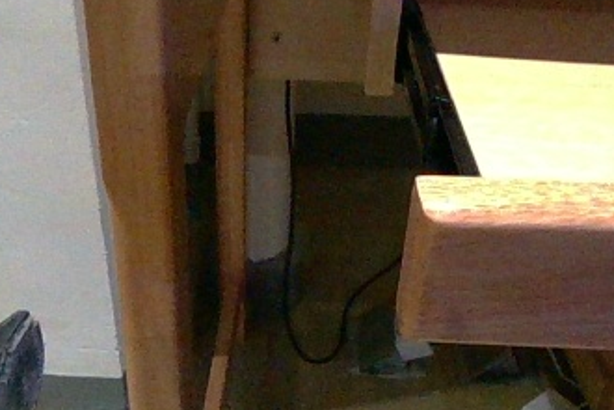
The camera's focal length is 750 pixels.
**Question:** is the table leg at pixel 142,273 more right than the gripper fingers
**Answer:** no

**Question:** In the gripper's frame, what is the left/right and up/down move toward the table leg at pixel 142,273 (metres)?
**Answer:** left by 0.082; down by 0.187

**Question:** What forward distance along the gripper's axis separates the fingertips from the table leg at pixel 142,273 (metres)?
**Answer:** 0.271

